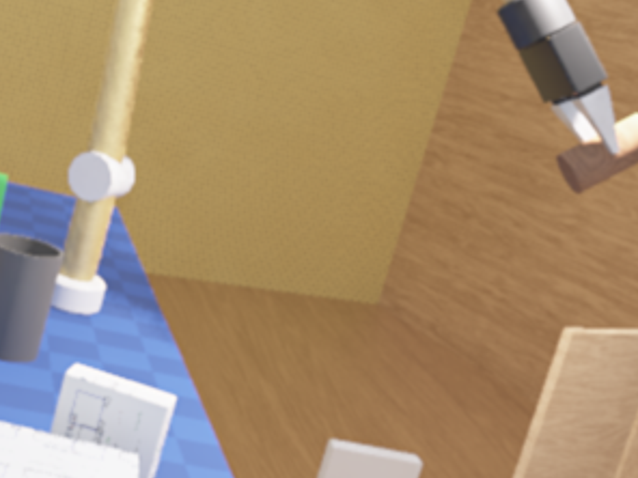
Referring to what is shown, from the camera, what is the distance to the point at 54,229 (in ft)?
5.484

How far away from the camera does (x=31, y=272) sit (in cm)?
108.9

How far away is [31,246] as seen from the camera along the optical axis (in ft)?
3.774

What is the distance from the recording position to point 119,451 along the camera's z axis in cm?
90.1

